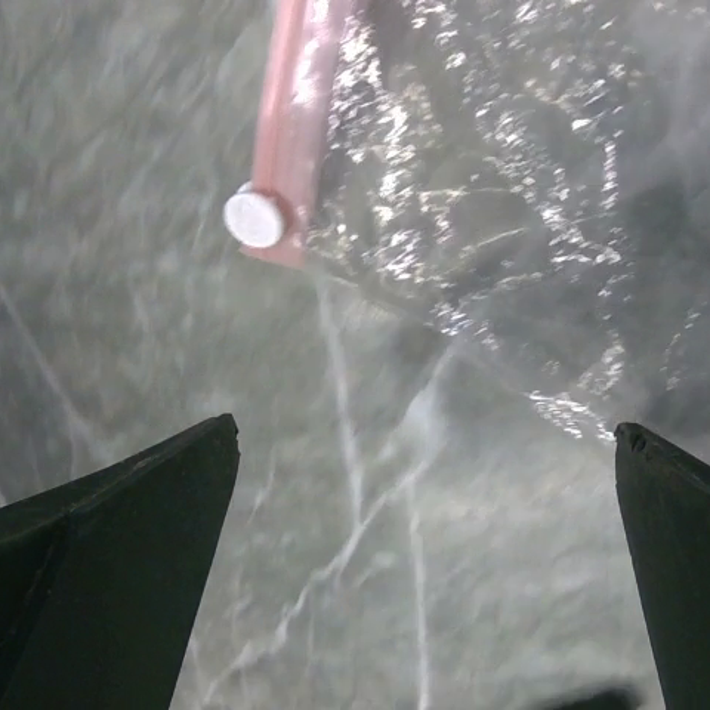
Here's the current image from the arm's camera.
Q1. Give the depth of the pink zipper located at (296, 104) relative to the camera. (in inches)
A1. The pink zipper located at (296, 104) sits about 6.5 in away.

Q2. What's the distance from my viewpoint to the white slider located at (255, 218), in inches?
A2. 7.0 in.

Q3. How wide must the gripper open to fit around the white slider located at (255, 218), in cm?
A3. My estimate is 1.7 cm.

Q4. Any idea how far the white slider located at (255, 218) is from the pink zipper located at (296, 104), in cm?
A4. ~3.3 cm

